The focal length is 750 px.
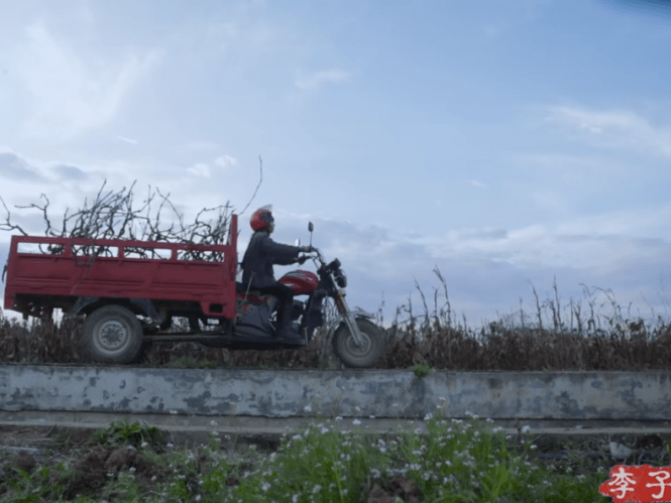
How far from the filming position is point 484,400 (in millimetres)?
7268

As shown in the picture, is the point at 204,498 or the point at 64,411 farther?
the point at 64,411

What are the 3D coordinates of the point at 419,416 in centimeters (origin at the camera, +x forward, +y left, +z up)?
(719, -79, -157)

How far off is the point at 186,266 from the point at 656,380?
16.0ft

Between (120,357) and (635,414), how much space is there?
17.0 feet

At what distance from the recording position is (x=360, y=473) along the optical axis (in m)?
3.76

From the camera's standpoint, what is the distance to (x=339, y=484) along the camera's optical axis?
361cm

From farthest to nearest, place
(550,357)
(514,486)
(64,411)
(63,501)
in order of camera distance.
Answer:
1. (550,357)
2. (64,411)
3. (63,501)
4. (514,486)

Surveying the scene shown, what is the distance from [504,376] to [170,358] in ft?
12.0

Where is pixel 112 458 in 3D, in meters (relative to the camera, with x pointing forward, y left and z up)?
(4.99, 1.53, -1.42)

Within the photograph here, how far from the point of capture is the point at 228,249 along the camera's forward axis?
26.9ft

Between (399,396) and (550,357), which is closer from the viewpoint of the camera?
(399,396)

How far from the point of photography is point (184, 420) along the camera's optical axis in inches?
277

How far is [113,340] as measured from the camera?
788cm

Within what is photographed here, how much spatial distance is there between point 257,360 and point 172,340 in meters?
1.10

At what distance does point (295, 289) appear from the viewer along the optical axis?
8.06 m

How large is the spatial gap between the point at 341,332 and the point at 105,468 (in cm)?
347

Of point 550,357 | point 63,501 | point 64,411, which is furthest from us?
point 550,357

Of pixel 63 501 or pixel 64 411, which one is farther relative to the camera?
pixel 64 411

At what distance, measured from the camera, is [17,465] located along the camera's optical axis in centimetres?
496

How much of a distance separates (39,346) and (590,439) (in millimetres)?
5890

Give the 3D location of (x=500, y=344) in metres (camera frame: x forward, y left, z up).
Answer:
(9.09, -1.95, -1.10)

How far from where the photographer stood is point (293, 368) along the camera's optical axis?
7438mm
